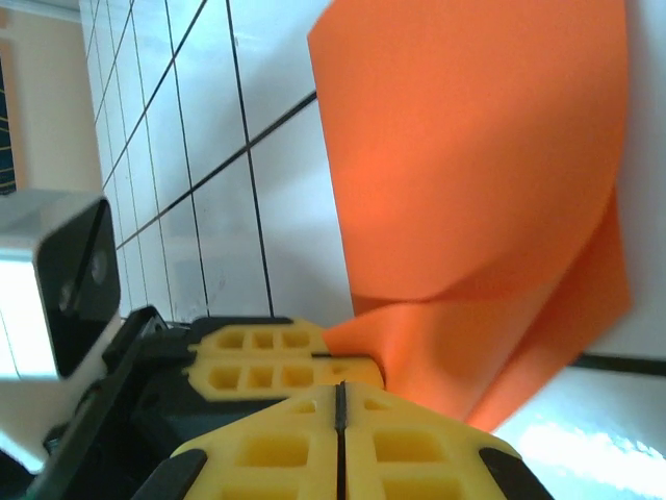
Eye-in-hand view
Find which of the spot at pixel (x=390, y=248) and the spot at pixel (x=517, y=253) lies farther from the camera. Reply in plain English. My answer is the spot at pixel (x=390, y=248).
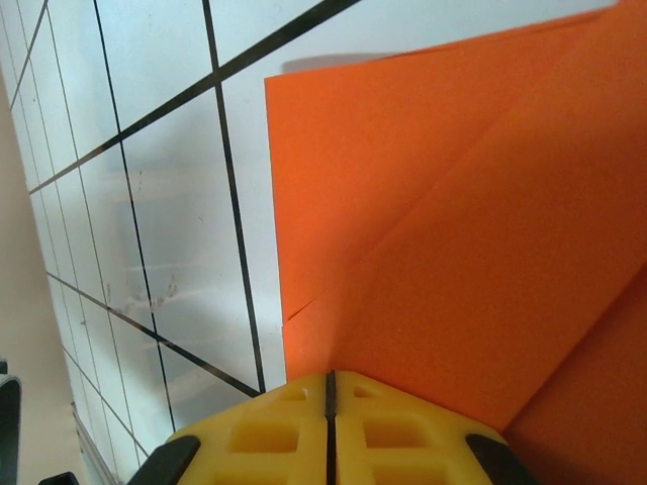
Find which of the spot at pixel (x=567, y=309) and the spot at pixel (x=347, y=86) lies farther from the camera. Reply in plain English. My answer is the spot at pixel (x=347, y=86).
